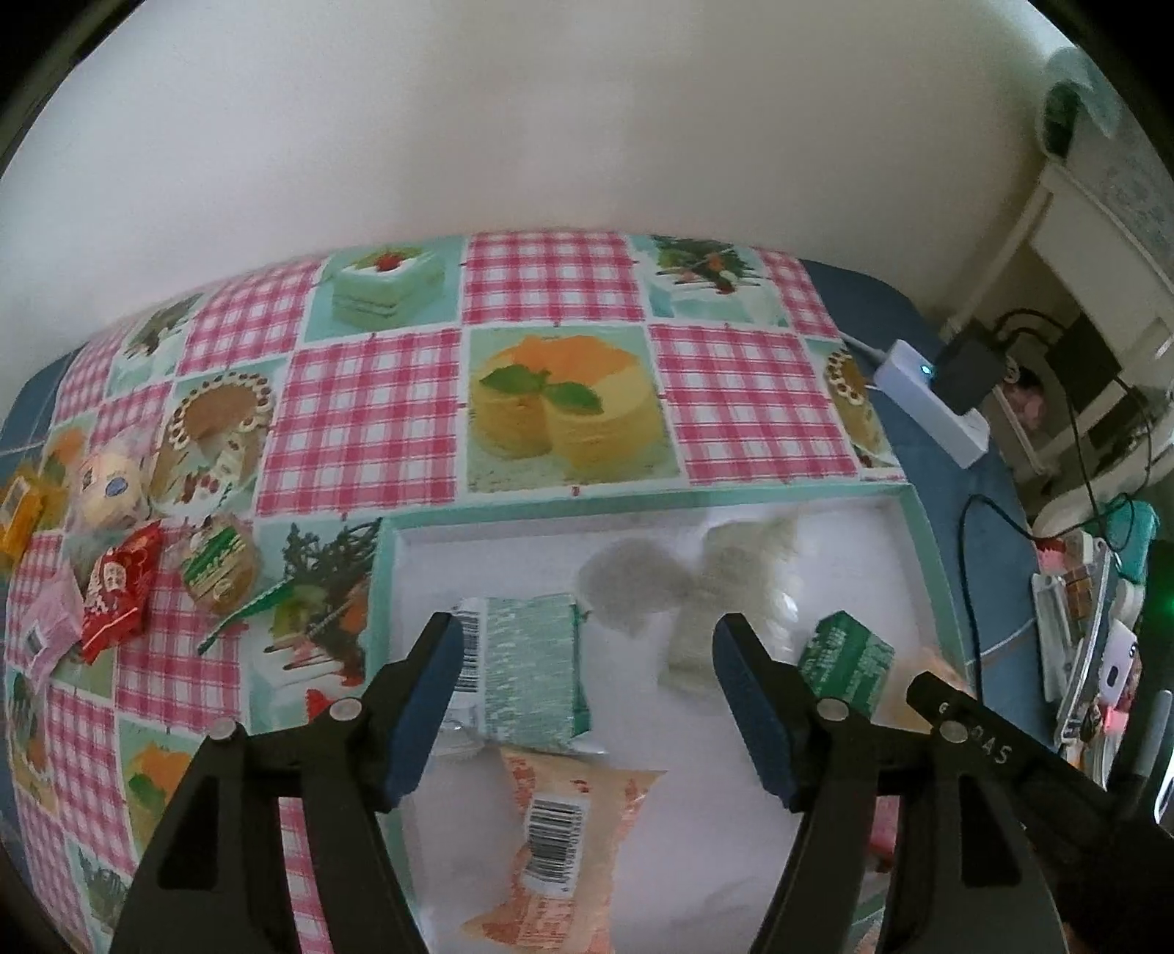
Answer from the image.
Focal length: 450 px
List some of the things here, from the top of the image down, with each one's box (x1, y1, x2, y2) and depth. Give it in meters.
white power strip: [874, 340, 990, 468]; 0.270 m
white tray: [390, 493, 944, 954]; 0.147 m
clear plastic packet: [662, 517, 800, 692]; 0.207 m
green snack packet: [448, 594, 591, 752]; 0.156 m
green snack packet: [798, 611, 894, 717]; 0.171 m
orange snack packet: [462, 747, 662, 954]; 0.129 m

